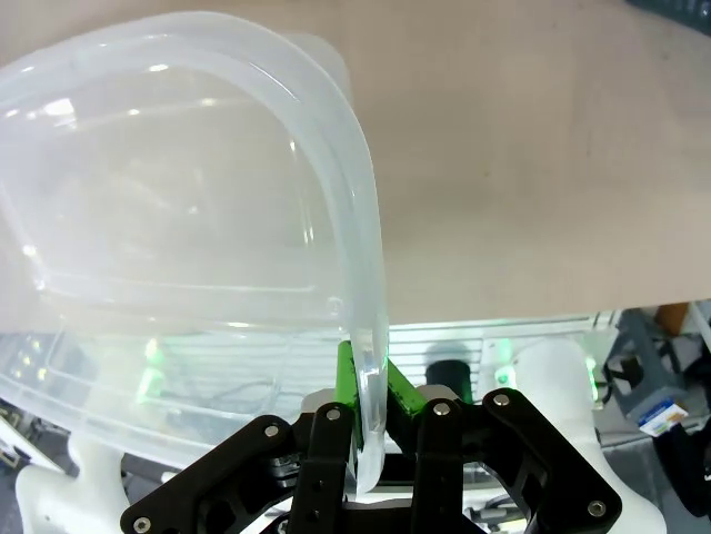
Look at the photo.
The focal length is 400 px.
Of the spot at pixel (x=409, y=15) and the spot at pixel (x=432, y=225), which lies nearer to the camera?
a. the spot at pixel (x=432, y=225)
b. the spot at pixel (x=409, y=15)
Answer:
b. the spot at pixel (x=409, y=15)
Of the spot at pixel (x=411, y=421) and the spot at pixel (x=659, y=119), which lies nearer to the camera?
a. the spot at pixel (x=411, y=421)
b. the spot at pixel (x=659, y=119)
Answer:
a. the spot at pixel (x=411, y=421)
Of the spot at pixel (x=322, y=465) and the spot at pixel (x=357, y=98), which lies nearer to the camera?
a. the spot at pixel (x=357, y=98)
b. the spot at pixel (x=322, y=465)
Answer:
b. the spot at pixel (x=322, y=465)
